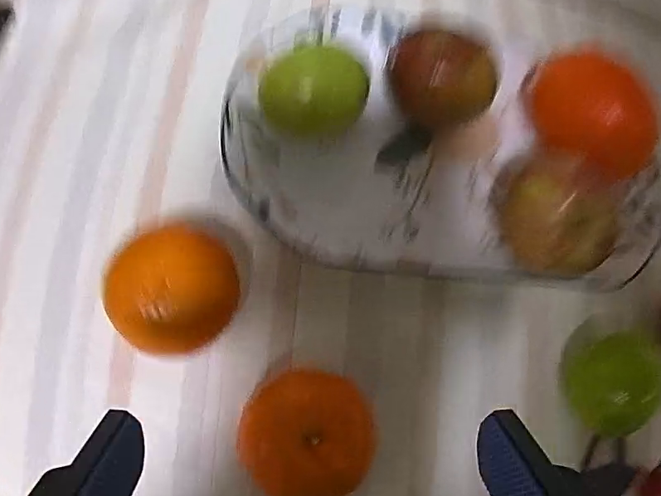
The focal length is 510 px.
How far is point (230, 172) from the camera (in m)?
0.25
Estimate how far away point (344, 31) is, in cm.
28.0
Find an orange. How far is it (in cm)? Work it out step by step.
Pixel: (306, 441)
Opposite edges: (239, 420), (373, 454)
Size in the image = sqrt((373 - 239)**2 + (454 - 420)**2) = 138 px
True size ~ 6.0 cm
Distance from the camera = focal length * true size / size in the image = 510 * 6.0 / 138 = 22.2 cm
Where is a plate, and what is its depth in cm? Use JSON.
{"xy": [380, 198], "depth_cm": 27.2}
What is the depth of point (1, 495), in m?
0.23
